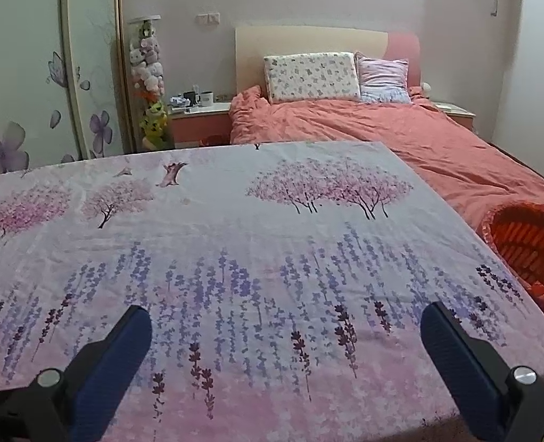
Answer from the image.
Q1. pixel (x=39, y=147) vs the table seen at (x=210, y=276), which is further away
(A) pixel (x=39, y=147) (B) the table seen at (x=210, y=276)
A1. (A) pixel (x=39, y=147)

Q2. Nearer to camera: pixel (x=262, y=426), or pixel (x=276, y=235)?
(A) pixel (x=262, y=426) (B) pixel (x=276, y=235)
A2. (A) pixel (x=262, y=426)

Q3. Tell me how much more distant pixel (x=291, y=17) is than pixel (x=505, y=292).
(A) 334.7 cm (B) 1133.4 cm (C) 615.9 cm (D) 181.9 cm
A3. (D) 181.9 cm

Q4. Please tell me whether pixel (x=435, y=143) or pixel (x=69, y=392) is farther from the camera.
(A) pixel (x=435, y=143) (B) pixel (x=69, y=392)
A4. (A) pixel (x=435, y=143)

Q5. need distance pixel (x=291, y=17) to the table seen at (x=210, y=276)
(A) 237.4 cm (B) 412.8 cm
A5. (A) 237.4 cm

